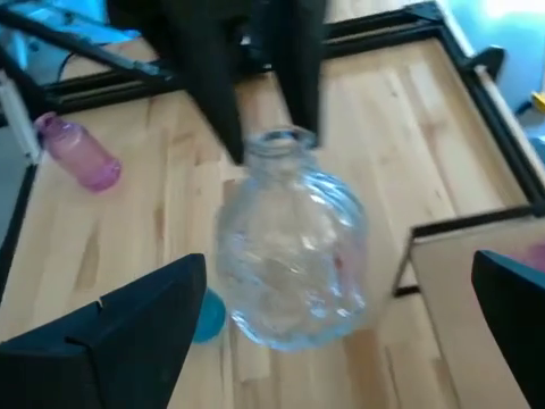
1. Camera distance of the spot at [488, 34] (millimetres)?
I'd estimate 1807 millimetres.
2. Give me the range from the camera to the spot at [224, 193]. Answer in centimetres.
55.5 centimetres.
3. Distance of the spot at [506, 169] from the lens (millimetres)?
I'd estimate 481 millimetres.
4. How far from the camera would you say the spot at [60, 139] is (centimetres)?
Roughly 52.6 centimetres.
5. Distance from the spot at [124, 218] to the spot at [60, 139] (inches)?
Just about 5.4 inches.
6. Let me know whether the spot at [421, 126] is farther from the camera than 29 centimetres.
Yes
